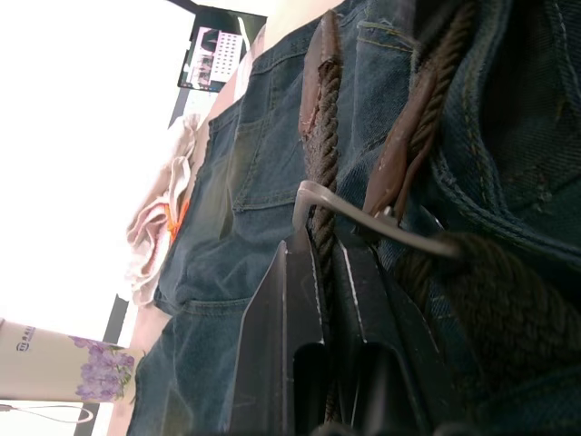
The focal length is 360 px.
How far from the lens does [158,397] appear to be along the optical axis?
1.051 ft

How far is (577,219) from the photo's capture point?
85 millimetres

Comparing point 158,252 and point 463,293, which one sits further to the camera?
point 158,252

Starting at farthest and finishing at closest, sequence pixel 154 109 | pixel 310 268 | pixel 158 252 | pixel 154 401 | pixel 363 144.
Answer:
pixel 154 109 → pixel 158 252 → pixel 154 401 → pixel 363 144 → pixel 310 268

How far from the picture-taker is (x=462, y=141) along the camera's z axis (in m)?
0.100

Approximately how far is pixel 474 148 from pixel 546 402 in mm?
62

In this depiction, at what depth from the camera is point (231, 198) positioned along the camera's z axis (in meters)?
0.322

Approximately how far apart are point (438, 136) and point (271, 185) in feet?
0.615

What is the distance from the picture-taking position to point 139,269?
1.889 feet

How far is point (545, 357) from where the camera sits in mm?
71

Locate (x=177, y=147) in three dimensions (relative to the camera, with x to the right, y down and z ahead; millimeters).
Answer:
(-200, -125, 636)

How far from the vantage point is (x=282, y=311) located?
0.209 feet

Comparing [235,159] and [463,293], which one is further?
[235,159]

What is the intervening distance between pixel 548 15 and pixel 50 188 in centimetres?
94.6

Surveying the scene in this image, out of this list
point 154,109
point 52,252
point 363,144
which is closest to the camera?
point 363,144

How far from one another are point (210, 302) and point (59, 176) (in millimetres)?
759

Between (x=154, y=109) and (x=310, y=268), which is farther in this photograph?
(x=154, y=109)

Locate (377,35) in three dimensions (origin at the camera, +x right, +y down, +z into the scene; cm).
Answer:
(4.7, -9.9, 19.2)

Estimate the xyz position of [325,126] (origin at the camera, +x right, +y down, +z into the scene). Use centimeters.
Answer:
(1.0, -2.5, 9.7)

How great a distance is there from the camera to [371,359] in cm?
6.0

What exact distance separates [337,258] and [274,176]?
8.29 inches

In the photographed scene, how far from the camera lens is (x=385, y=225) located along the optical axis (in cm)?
8.5

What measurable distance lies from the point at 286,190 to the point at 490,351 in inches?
7.56
